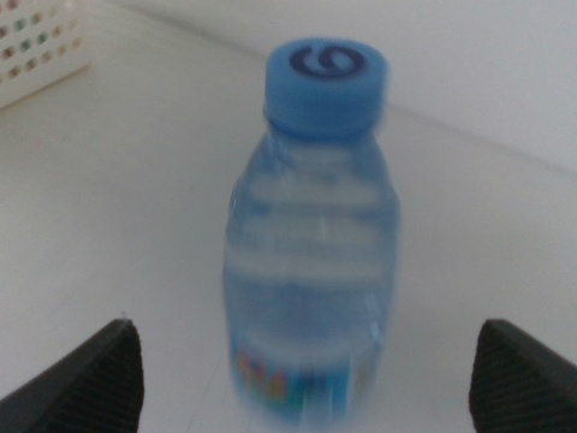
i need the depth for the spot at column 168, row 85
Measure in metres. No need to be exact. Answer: 0.46 m
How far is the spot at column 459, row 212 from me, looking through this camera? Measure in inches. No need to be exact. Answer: 14 in
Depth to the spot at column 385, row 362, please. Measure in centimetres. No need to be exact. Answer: 28 cm
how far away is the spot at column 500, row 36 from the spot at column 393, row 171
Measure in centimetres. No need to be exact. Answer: 11 cm
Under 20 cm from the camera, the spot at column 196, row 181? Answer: no
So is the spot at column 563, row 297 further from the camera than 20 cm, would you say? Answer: yes
